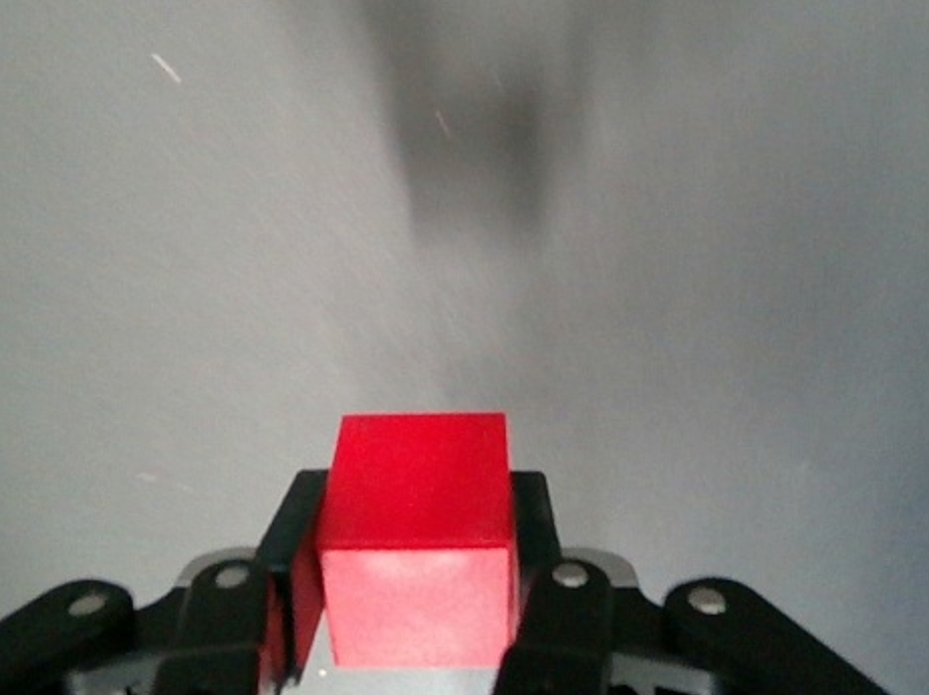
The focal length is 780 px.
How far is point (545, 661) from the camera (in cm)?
9.0
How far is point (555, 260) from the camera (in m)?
0.225
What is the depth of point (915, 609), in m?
0.313
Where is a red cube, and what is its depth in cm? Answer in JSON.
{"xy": [416, 522], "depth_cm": 13.4}
